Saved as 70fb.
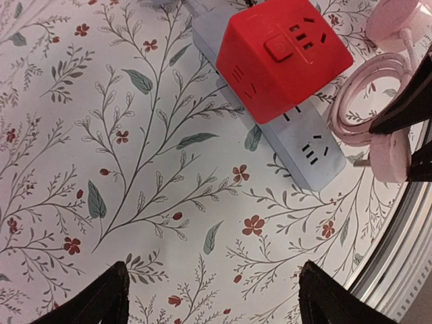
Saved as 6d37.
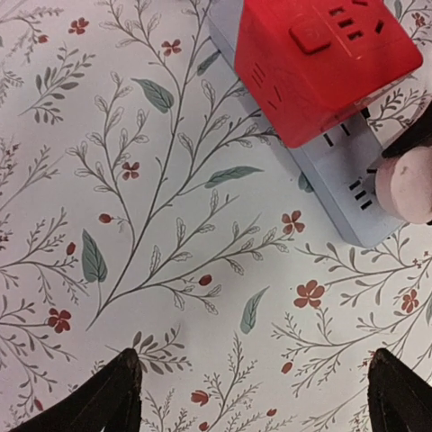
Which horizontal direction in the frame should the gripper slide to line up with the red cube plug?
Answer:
right
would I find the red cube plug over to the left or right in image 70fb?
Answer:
right
